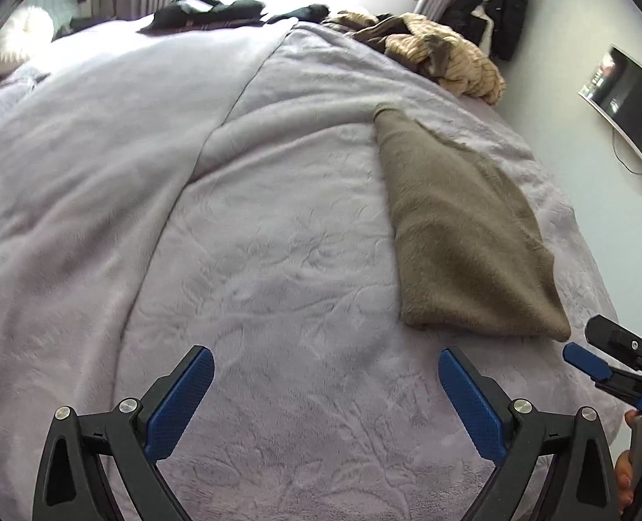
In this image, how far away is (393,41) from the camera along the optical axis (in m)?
0.542

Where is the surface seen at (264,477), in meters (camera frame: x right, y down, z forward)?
(-0.031, 0.114, 0.107)

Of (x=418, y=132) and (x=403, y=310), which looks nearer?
(x=403, y=310)

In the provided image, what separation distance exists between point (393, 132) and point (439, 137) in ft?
0.321

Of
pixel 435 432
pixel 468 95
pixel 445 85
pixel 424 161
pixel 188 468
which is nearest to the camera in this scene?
pixel 188 468

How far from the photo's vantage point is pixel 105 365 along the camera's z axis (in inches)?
4.49

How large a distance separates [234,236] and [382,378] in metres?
0.143

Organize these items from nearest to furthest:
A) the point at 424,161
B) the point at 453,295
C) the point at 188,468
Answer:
the point at 188,468, the point at 453,295, the point at 424,161

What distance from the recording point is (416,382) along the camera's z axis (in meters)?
0.159

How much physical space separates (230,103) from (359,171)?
191 millimetres

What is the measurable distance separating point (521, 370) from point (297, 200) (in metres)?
0.252

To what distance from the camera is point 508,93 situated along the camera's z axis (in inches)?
45.79

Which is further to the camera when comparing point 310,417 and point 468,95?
point 468,95

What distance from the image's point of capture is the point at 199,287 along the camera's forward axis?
165 mm

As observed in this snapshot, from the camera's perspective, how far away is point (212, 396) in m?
0.128

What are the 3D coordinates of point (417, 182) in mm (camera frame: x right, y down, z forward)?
(85, -69, 222)

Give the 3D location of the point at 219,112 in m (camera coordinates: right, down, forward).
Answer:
(-0.124, -0.181, 0.278)

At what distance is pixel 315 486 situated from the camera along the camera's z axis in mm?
108

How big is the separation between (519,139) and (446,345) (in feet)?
1.949

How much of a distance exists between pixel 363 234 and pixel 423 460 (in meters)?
0.177

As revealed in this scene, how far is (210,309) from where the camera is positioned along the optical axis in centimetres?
15.9

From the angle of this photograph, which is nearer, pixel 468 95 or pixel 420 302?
pixel 420 302

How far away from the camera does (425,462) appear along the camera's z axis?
122 mm
